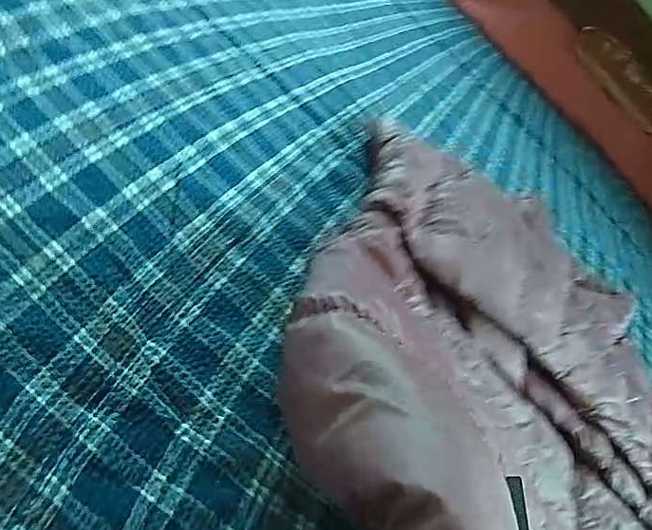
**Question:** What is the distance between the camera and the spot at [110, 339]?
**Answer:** 256 millimetres.

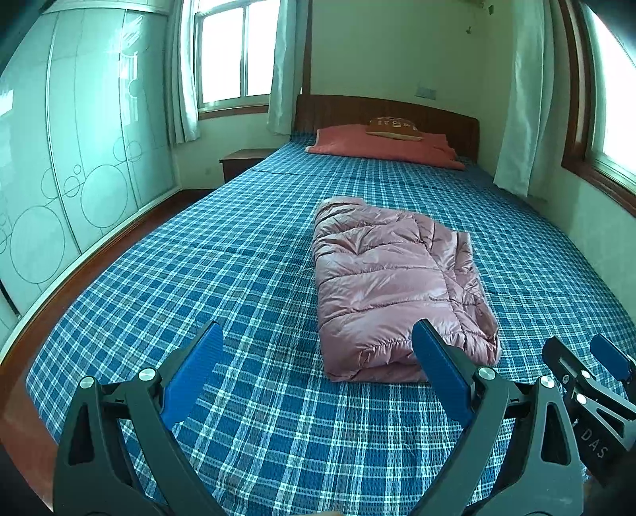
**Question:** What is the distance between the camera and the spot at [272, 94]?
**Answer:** 1497 millimetres.

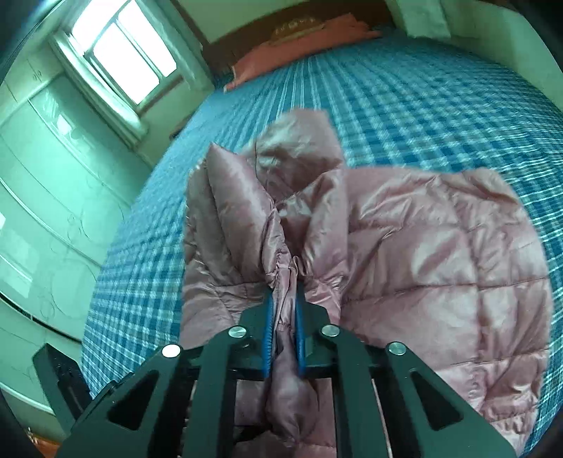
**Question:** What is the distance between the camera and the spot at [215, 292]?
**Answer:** 138 millimetres.

